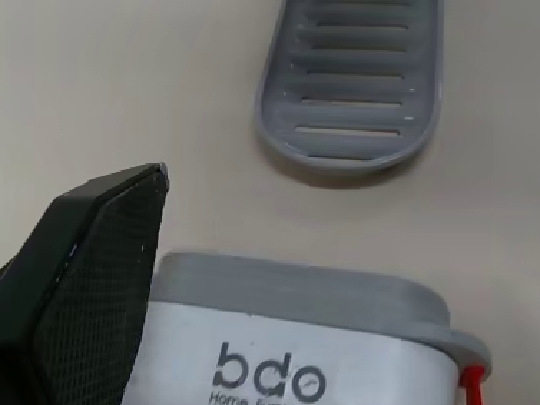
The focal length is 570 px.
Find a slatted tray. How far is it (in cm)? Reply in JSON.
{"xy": [351, 60], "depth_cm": 18.4}
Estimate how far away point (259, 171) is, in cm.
17.0
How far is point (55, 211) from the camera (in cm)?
7.4
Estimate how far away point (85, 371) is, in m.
0.069
